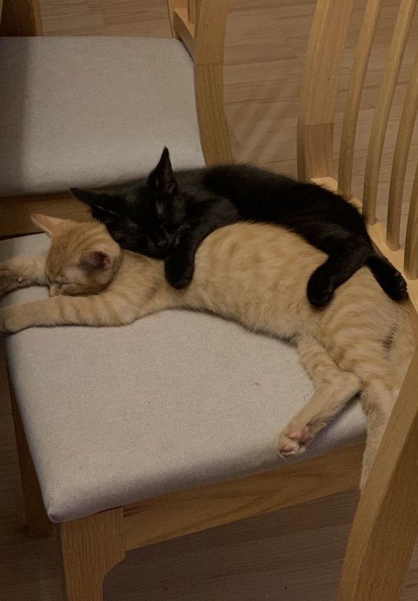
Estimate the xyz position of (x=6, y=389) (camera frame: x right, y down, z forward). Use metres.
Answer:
(-0.46, 0.20, 1.61)

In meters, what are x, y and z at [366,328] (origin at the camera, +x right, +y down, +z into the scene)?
(0.21, 0.04, 0.93)

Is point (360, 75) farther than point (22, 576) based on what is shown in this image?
No

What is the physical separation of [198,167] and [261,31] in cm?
174

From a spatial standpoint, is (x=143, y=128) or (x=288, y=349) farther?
(x=143, y=128)

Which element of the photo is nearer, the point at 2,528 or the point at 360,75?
the point at 360,75

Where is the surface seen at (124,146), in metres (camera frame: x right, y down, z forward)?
(-0.15, -0.27, 1.24)

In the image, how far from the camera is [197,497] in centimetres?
84

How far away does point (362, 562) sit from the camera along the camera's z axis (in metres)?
0.72

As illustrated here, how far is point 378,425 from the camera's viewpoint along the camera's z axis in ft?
2.72

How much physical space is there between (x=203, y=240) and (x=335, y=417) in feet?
1.34

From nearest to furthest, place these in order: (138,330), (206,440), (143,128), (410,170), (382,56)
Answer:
(206,440), (138,330), (143,128), (410,170), (382,56)

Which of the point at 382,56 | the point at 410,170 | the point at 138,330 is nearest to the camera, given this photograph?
the point at 138,330

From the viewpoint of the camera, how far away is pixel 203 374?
88 centimetres

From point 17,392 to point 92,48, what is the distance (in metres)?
0.82

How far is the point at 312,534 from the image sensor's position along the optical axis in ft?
4.42

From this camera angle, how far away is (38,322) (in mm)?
963

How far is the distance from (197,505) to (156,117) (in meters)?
0.73

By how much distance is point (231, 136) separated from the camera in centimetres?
224

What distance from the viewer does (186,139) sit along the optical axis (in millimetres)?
1262

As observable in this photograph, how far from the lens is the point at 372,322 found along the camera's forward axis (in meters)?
0.94

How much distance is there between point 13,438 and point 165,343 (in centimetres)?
72

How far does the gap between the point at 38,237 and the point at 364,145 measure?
1366 mm
